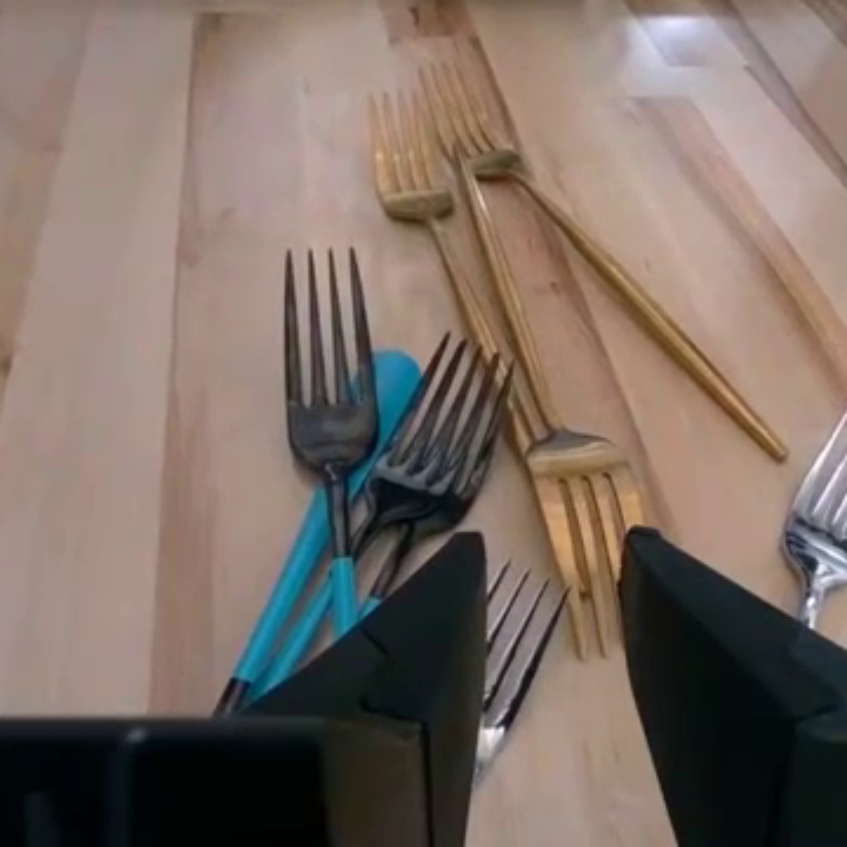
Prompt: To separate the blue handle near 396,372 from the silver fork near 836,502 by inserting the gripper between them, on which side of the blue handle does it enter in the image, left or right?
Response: Right.

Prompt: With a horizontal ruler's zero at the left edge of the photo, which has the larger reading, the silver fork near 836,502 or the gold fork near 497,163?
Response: The silver fork.

